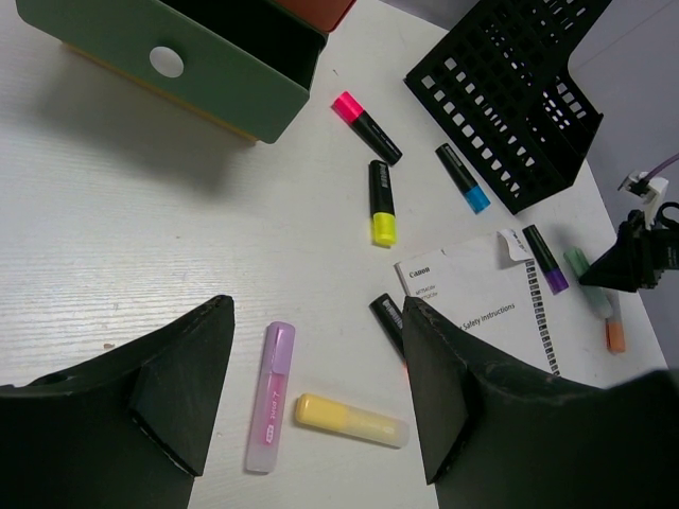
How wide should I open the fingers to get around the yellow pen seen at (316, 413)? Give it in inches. Roughly 0.9 inches
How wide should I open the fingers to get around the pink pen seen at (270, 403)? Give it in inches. Roughly 0.9 inches
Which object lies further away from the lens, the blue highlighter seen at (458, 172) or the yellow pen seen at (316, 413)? The blue highlighter
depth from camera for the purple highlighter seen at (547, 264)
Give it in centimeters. Roughly 60.4 centimeters
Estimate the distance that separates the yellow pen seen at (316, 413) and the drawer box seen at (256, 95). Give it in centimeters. Roughly 25.3 centimeters
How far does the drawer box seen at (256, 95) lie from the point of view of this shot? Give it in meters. Roughly 0.297 meters
